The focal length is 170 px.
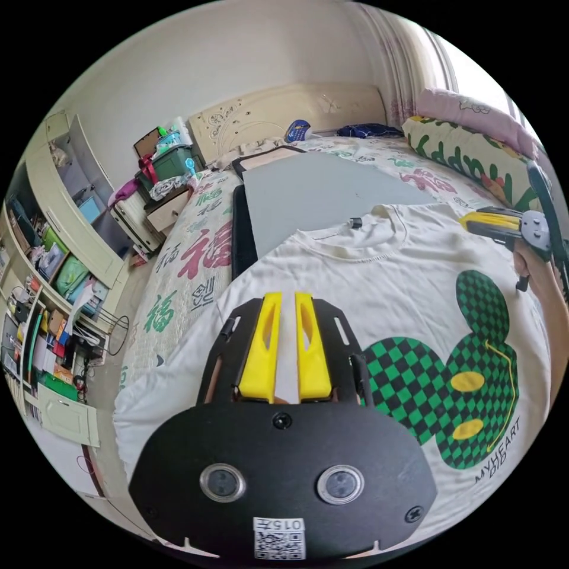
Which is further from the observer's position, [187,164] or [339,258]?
[187,164]

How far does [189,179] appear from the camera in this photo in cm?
118.5

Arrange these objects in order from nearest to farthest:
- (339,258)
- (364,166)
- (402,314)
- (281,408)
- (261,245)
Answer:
(281,408) < (402,314) < (339,258) < (261,245) < (364,166)

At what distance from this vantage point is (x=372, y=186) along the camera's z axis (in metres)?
0.452

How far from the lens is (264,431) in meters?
0.042

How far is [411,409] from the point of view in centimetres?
14.2

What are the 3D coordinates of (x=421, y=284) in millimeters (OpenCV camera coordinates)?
(227, -9, 229)

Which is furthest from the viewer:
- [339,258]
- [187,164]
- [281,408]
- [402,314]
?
[187,164]

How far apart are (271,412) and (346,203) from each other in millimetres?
494

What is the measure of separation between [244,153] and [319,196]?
4.338ft

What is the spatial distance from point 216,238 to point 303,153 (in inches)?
36.59

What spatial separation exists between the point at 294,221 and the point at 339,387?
0.415 m

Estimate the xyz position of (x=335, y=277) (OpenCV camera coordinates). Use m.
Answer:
(0.080, -0.022, 0.277)

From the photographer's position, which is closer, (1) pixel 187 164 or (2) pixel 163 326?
(2) pixel 163 326

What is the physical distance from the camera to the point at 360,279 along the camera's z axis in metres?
0.264

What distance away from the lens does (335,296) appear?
25.8 centimetres

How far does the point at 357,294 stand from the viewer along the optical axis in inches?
9.87

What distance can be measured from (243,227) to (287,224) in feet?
0.472

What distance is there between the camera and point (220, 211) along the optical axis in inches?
25.71

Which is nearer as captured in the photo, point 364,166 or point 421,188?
point 421,188

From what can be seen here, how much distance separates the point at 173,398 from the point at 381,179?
883mm

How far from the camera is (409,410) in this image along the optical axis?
0.142 m

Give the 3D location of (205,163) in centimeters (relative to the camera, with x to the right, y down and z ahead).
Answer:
(-95.6, -146.6, 145.7)
